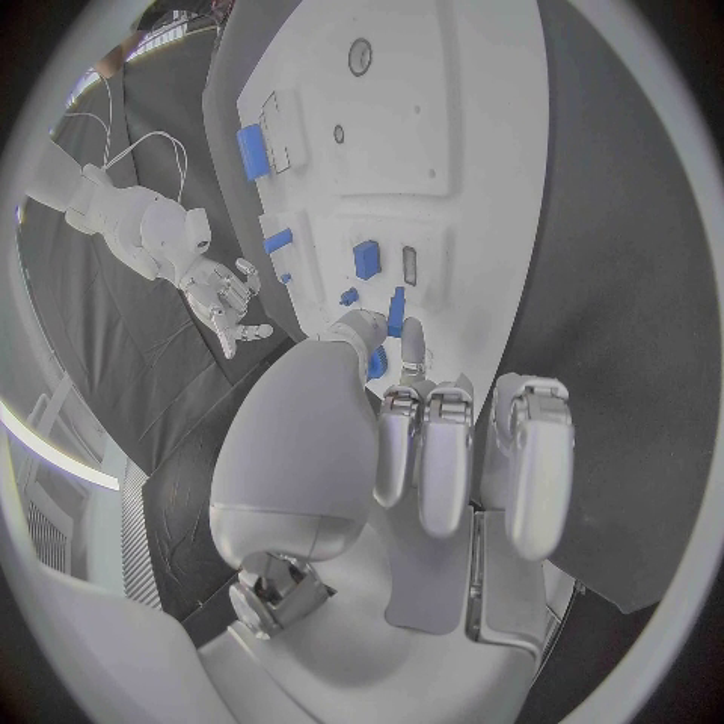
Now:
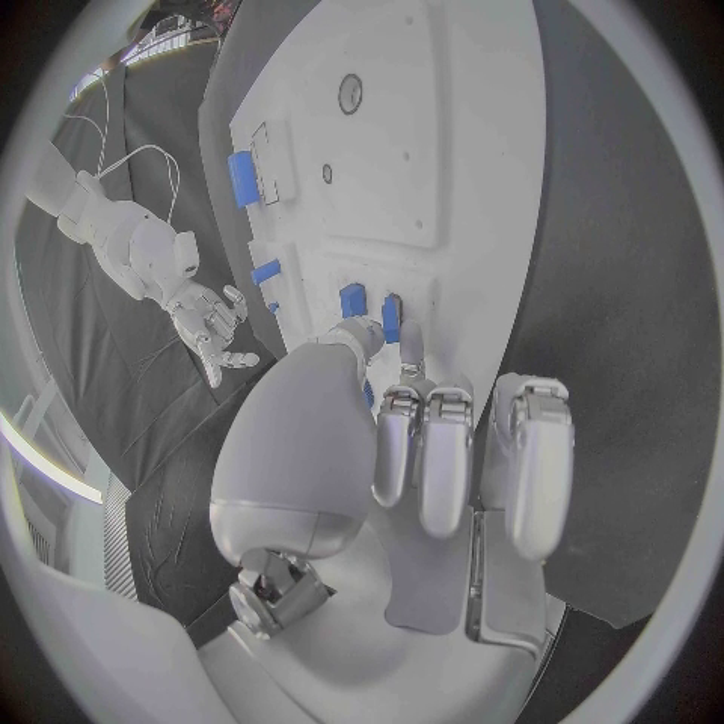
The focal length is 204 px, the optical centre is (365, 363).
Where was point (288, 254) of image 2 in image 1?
[300, 221]
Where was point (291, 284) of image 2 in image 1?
[303, 251]
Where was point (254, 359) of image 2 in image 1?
[268, 330]
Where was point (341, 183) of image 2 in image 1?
[353, 141]
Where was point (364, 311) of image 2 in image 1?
[377, 269]
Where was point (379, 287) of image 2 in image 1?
[393, 241]
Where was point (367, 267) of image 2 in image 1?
[380, 222]
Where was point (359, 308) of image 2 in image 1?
[373, 265]
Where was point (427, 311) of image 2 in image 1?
[442, 261]
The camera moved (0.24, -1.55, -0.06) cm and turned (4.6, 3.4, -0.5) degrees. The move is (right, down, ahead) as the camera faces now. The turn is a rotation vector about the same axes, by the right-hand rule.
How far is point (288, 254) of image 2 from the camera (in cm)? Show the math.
Same point in image 1: (300, 221)
Lens distortion: too large to triangulate
Depth ≈ 22.4 cm
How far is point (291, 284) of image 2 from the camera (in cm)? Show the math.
Same point in image 1: (303, 251)
Lens distortion: too large to triangulate
Depth ≈ 24.1 cm
